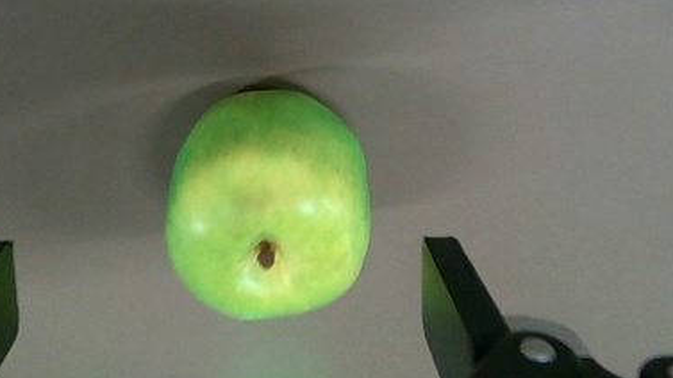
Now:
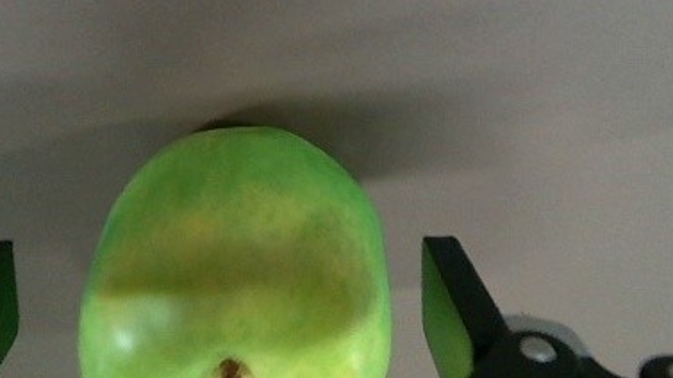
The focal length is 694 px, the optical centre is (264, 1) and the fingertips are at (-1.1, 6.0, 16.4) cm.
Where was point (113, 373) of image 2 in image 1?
[193, 244]
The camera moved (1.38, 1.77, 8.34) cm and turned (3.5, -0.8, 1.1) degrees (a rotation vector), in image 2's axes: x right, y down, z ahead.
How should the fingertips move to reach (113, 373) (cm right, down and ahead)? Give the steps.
In image 1: (193, 244)
Lens distortion: small
With the camera's turn undone = (193, 244) rotated by (-3.5, 0.8, -1.1) degrees = (206, 294)
Shift in x = 206 - 113 = 93 px
Pixels from centre = 206 - 264 = -58 px
Depth = (focal length · move right - pixels from centre · move ahead) / shift = (694 · 1.38 - (-58) · 8.34) / 93 = (957.72 - (-483.72)) / 93 = 1441.44 / 93 = 15.5 cm
Right of the camera = (x - centre x) · depth / focal length = (113 - 264) · 15.5 / 694 = -3.4 cm
Down from the camera = (y - centre y) · depth / focal length = (373 - 1) · 15.5 / 694 = 8.3 cm
From the fingertips = (right, down, depth) - fingertips = (-3.4, 8.3, 15.5) - (-1.1, 6.0, 16.4) = (-2.3, 2.3, -0.9) cm
Between the fingers? no
